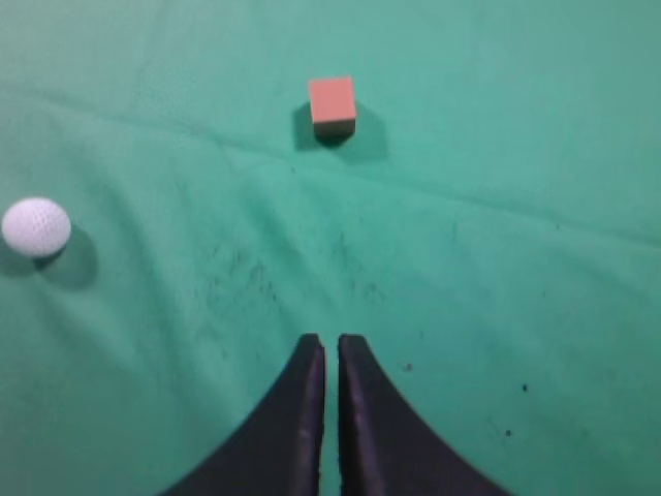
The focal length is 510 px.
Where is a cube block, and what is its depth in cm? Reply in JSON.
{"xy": [332, 95], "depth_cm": 35.4}
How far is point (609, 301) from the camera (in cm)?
35.3
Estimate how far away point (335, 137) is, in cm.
38.0
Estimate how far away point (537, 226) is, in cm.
36.5
